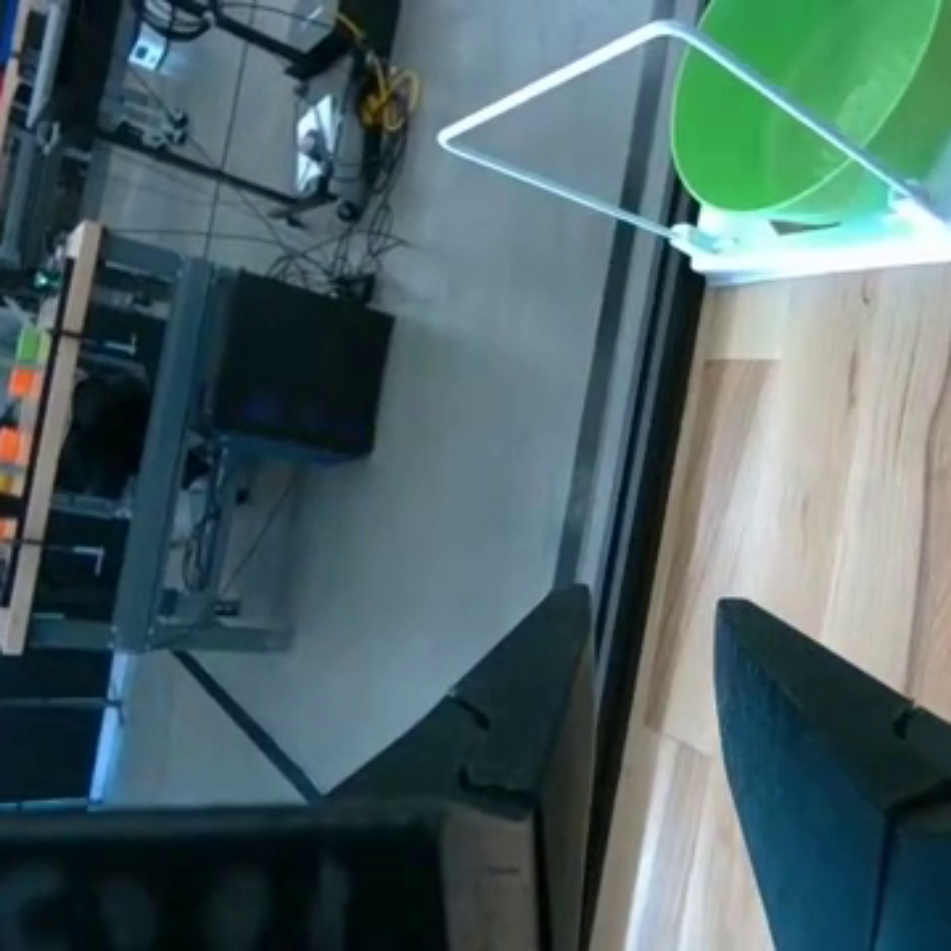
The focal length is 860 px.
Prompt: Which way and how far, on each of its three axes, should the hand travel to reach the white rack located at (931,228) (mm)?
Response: 116 mm right, 37 mm up and 224 mm forward, gripper frame.

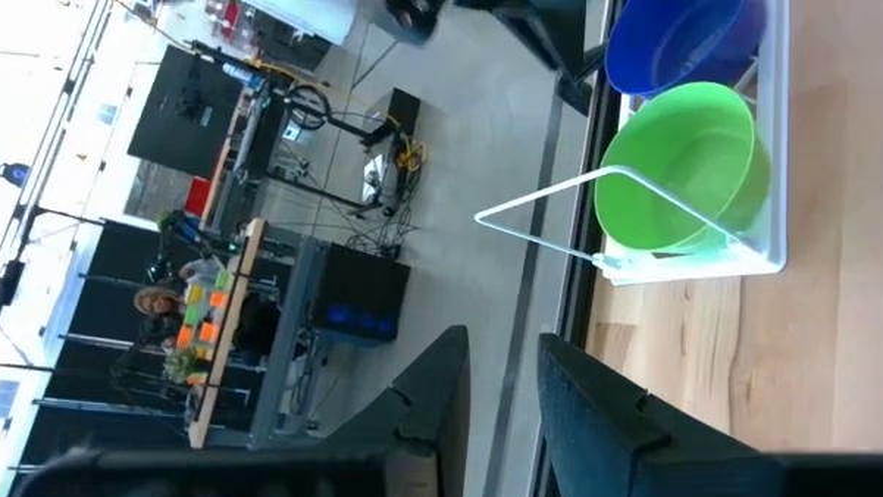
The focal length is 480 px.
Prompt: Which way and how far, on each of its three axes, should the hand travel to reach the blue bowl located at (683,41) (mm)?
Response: 173 mm right, 99 mm up and 335 mm forward, gripper frame.

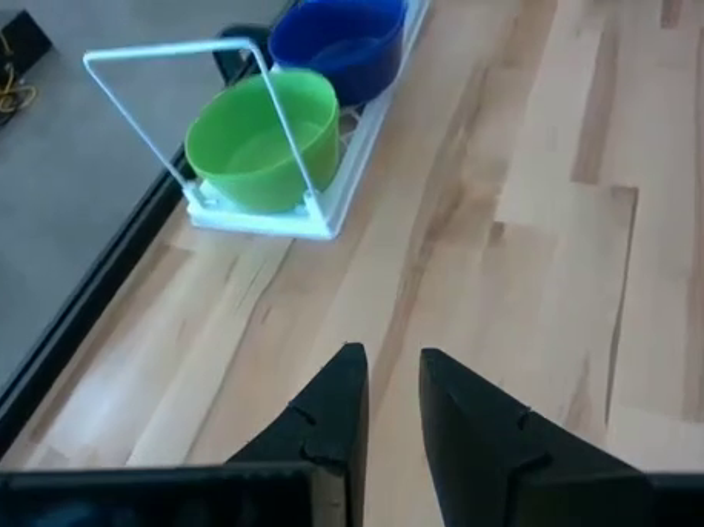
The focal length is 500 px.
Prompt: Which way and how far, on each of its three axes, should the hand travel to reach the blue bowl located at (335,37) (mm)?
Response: 27 mm left, 113 mm up and 434 mm forward, gripper frame.

